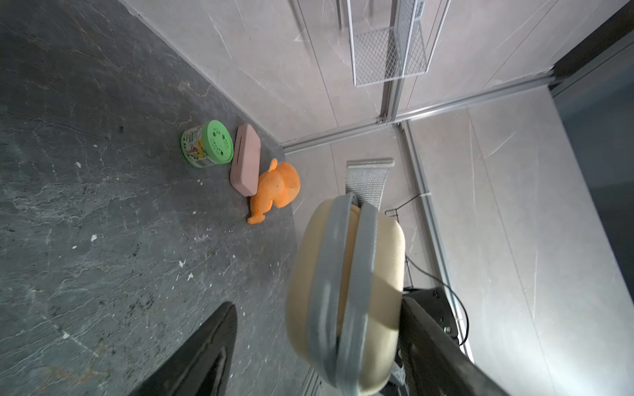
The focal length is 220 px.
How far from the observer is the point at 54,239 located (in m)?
0.193

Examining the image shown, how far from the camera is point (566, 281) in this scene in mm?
649

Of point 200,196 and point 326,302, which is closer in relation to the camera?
point 326,302

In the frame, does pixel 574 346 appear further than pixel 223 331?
Yes

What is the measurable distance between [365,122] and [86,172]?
774 millimetres

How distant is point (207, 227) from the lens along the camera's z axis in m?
0.378

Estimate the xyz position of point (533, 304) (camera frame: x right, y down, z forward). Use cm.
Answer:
(64.7, 32.3, 65.9)

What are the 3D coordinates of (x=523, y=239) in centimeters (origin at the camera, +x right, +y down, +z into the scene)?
(64.7, 14.8, 69.1)

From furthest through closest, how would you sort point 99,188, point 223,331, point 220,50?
point 220,50 → point 99,188 → point 223,331

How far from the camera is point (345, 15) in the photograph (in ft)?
1.344

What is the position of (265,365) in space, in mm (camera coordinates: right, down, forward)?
(-106, 347, 465)

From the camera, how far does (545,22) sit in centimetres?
51.7

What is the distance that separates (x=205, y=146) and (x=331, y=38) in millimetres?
322

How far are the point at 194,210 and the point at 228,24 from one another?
0.302 m

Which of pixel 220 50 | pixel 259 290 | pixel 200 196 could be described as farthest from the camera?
pixel 259 290

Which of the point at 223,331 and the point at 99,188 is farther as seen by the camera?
the point at 99,188

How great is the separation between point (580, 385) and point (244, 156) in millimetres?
1057

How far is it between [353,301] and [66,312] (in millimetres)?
261

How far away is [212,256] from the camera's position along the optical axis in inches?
14.86

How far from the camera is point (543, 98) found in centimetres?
74.0

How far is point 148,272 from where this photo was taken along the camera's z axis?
26.6 centimetres

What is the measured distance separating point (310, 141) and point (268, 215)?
0.381 metres

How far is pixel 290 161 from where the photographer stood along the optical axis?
0.924 metres
